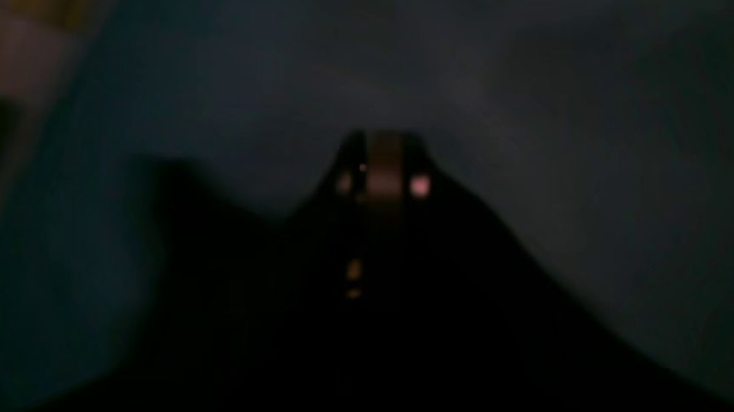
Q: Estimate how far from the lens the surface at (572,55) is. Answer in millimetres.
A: 168 millimeters
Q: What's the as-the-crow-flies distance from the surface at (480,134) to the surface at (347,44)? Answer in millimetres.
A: 92 millimeters
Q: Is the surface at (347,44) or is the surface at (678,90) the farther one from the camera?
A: the surface at (347,44)
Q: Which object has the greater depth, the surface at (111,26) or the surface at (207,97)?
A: the surface at (111,26)
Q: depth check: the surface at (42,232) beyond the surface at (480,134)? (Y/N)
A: Y
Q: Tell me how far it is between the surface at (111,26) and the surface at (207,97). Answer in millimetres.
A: 151 millimeters
